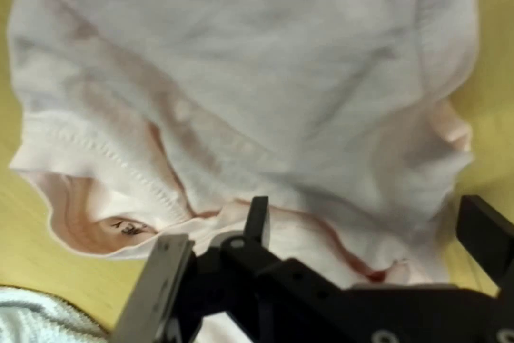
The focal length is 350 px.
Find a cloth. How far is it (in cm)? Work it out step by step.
Location: (205, 104)
Edge pixels: (22, 143), (469, 143)
Apparent span = 469 - 22 = 447 px
Physical span ≈ 21.2 cm
Depth = focal length * physical span / apparent span = 350 * 21.2 / 447 = 16.6 cm
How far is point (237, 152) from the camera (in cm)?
17.5
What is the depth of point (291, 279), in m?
0.090
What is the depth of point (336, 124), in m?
0.159
